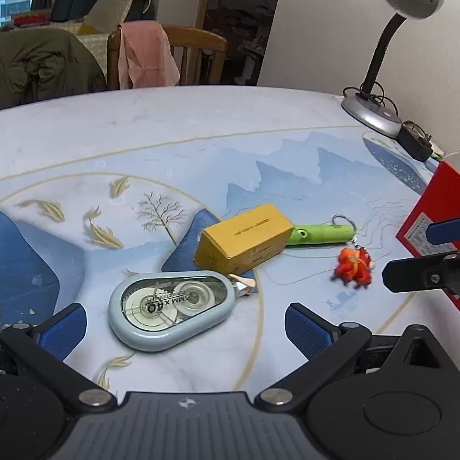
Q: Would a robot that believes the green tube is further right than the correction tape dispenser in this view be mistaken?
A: no
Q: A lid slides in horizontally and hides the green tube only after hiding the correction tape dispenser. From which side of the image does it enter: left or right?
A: left
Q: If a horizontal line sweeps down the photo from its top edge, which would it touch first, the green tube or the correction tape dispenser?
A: the green tube
